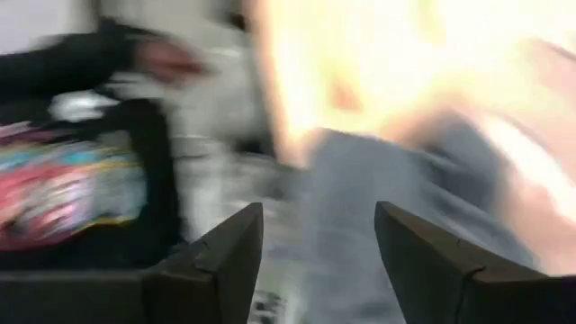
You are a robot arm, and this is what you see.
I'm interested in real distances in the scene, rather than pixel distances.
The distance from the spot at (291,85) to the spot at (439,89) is 15.2 centimeters.
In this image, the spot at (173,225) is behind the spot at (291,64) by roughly 38.0 centimeters.
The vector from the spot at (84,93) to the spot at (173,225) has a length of 35.1 centimeters.
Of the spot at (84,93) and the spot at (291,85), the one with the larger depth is the spot at (84,93).
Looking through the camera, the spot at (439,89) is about 24.5 centimeters away.
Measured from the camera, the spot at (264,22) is 34.9 centimeters away.
